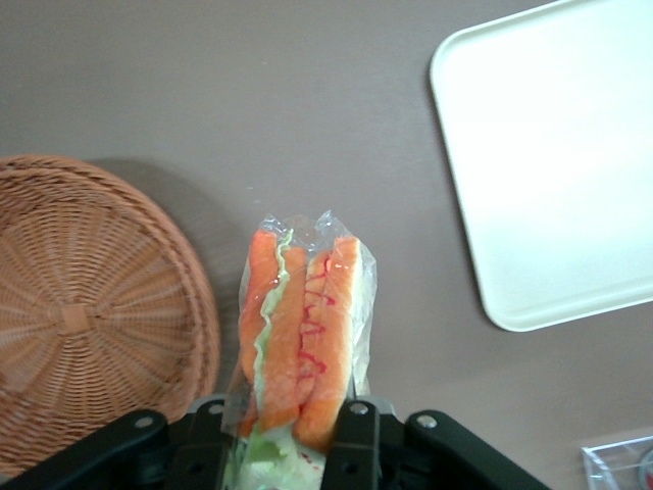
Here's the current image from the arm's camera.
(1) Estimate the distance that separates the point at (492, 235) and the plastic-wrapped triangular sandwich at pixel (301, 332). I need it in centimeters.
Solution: 28.1 cm
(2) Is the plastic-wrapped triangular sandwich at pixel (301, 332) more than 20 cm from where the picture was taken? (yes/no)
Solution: no
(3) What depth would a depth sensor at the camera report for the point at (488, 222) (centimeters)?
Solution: Roughly 35.3 cm.
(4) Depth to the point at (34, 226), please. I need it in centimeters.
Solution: Somewhere near 36.0 cm.
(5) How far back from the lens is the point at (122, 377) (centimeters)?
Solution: Somewhere near 37.7 cm.
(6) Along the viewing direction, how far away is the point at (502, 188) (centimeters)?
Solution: I'd estimate 34.9 cm.
